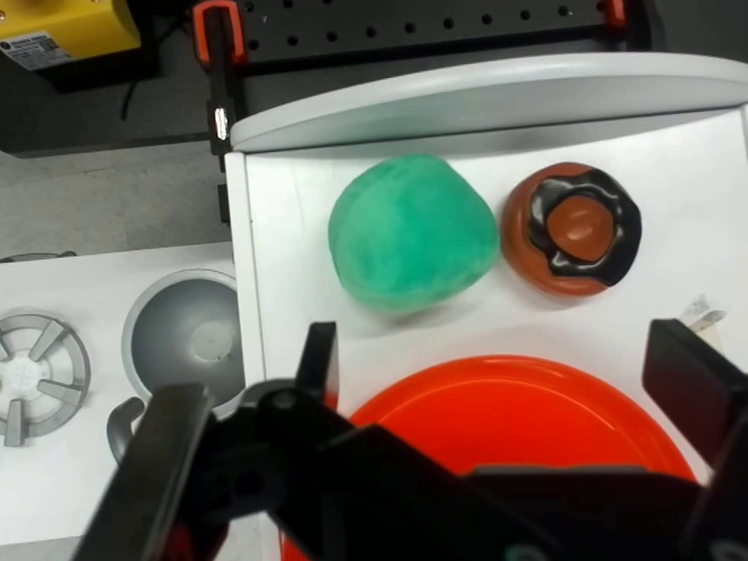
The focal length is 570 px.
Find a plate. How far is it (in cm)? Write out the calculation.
Location: (517, 414)
Edges: (355, 411), (654, 419)
Size in the image = √((654 - 355)² + (419 - 411)²) = 299 px
Physical size ≈ 12.8 cm
Depth = focal length × physical size / size in the image = 570 × 12.8 / 299 = 24.4 cm
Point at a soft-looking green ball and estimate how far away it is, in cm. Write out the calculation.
Location: (412, 233)
Edges: (336, 271), (479, 196)
Size in the image = √((479 - 336)² + (271 - 196)²) = 161 px
Physical size ≈ 6.3 cm
Depth = focal length × physical size / size in the image = 570 × 6.3 / 161 = 22.3 cm
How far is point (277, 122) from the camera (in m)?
0.242
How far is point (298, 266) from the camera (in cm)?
26.4
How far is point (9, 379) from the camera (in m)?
0.617
